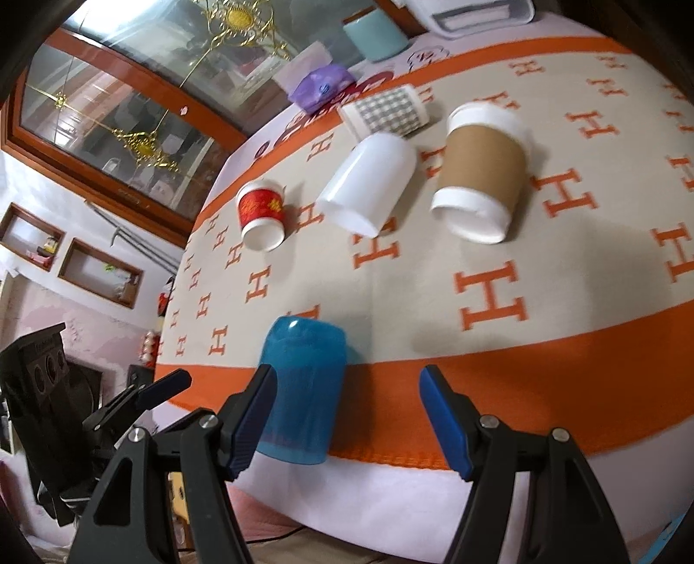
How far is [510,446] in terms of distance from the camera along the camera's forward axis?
6.1 centimetres

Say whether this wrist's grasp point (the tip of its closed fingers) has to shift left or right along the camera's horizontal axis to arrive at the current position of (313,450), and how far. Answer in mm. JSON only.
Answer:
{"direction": "left", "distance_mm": 25}

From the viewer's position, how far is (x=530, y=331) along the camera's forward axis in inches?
5.45

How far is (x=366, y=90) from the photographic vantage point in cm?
38.6

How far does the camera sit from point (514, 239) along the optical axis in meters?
0.162

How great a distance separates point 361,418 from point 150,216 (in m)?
1.506

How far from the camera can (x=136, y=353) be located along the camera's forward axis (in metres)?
1.315

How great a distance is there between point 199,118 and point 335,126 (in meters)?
0.617

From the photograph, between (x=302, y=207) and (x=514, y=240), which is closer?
(x=514, y=240)

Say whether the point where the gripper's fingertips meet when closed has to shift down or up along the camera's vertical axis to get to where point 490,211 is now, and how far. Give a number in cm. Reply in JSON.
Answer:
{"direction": "up", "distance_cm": 8.8}

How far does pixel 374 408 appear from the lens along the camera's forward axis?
0.606 feet

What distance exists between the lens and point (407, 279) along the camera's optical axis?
20.7 cm

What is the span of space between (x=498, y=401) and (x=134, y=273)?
6.518ft

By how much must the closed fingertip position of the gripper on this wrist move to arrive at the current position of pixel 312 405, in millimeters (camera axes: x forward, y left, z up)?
(38, 25, -35)

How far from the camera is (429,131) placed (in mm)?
249

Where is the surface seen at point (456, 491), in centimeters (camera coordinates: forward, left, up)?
(12.7, -7.0, -12.5)

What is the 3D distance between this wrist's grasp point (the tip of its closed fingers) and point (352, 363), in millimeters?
83

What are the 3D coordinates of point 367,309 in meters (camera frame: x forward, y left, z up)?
(0.220, -0.016, -0.010)

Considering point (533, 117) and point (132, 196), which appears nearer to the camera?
point (533, 117)

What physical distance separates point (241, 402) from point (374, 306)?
146 millimetres

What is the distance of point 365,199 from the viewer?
0.657 feet

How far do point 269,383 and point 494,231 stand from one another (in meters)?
0.160

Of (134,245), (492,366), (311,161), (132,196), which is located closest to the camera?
(492,366)

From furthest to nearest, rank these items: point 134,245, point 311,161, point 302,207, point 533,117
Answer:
point 134,245, point 311,161, point 302,207, point 533,117

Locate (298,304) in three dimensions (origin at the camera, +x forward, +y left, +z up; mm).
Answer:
(274, 52, -6)

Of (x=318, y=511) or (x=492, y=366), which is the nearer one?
(x=492, y=366)

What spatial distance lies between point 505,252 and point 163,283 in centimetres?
187.9
